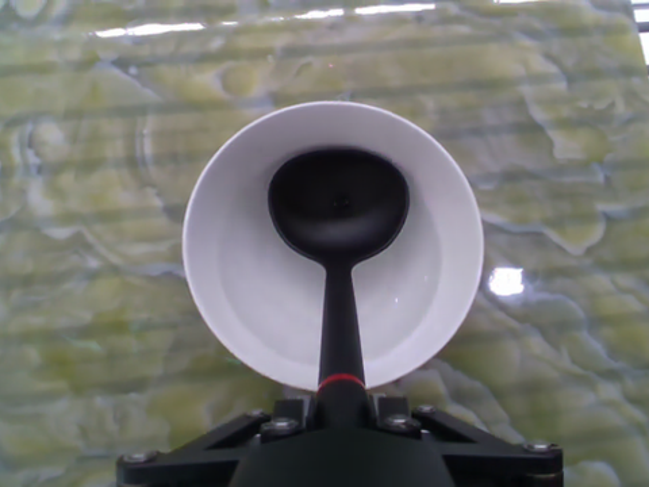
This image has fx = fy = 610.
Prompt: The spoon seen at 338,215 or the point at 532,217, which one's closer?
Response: The spoon seen at 338,215 is closer.

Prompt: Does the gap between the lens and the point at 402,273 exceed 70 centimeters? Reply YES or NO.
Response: NO

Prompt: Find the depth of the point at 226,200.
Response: Maybe 40.0 centimeters.

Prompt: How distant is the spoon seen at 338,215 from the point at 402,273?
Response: I get 9.8 centimeters.

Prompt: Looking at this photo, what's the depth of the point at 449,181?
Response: About 39.0 centimeters from the camera.

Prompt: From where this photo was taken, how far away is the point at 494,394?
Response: 43.7 centimeters or so.

